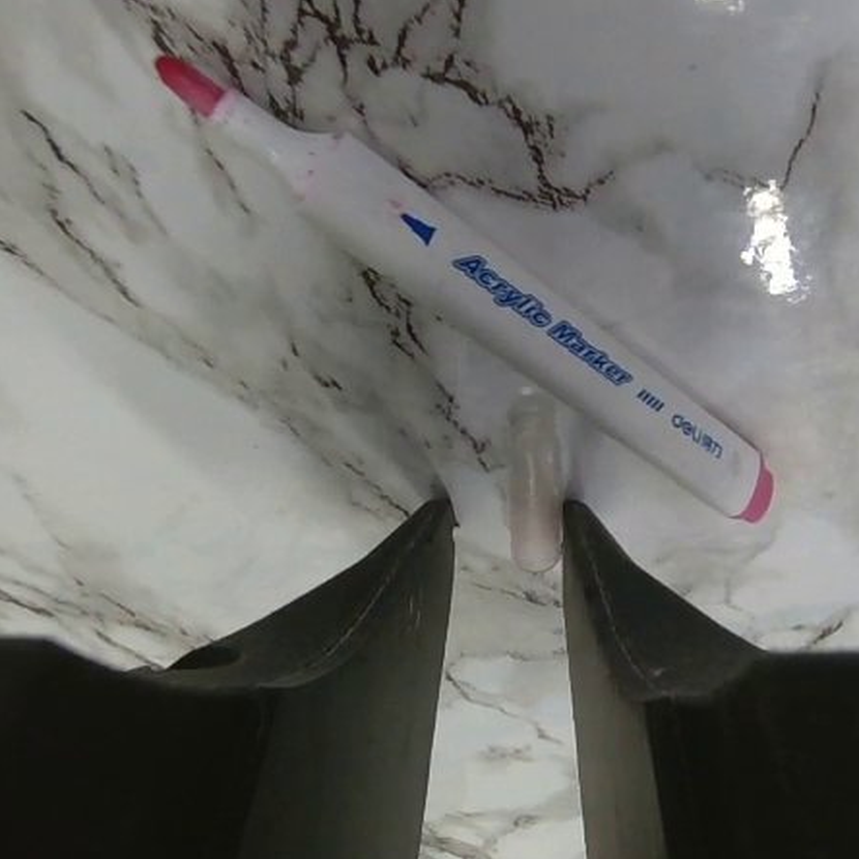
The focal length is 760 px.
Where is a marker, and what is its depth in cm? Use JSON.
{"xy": [387, 223], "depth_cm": 9.5}
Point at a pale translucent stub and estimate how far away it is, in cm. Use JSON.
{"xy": [533, 500], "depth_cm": 14.7}
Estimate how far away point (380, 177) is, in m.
0.095
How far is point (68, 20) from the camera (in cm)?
8.7
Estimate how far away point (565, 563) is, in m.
0.147
